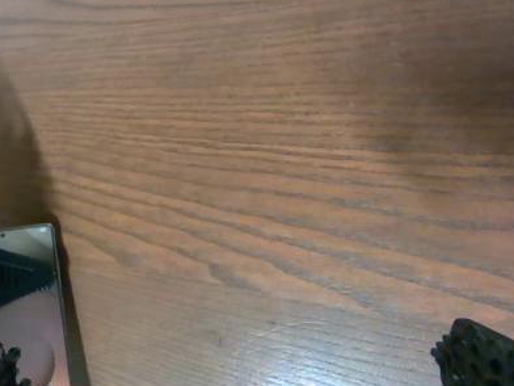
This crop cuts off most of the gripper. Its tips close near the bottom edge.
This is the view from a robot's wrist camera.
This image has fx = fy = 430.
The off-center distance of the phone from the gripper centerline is 14.5 centimeters to the left.
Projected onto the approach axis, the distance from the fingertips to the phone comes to 18.5 centimeters.
